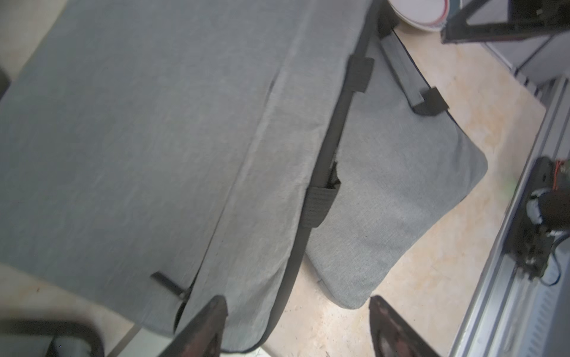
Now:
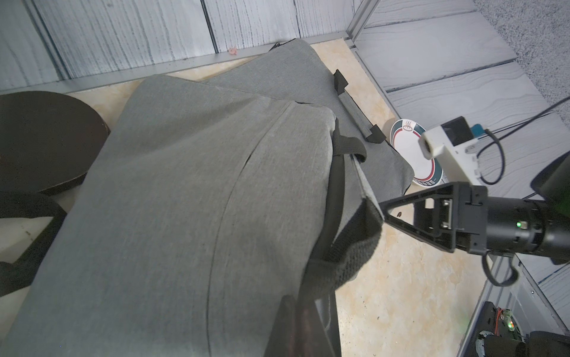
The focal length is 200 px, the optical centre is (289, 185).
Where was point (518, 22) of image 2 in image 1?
out of view
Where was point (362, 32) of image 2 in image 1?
out of view
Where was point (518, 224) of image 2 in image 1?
out of view
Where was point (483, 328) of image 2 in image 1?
[536, 187]
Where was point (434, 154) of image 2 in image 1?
moved
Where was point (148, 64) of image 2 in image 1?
out of view
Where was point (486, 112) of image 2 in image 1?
out of view
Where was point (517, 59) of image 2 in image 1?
out of view
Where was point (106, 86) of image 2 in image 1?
out of view
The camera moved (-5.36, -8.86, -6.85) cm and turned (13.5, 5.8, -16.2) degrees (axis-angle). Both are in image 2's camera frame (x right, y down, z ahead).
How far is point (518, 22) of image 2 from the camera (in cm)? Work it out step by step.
In image 1: out of view, so can't triangulate
Estimated depth ~ 39.3 cm
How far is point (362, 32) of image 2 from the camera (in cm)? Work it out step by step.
In image 1: out of view, so can't triangulate
Estimated depth ~ 57.4 cm
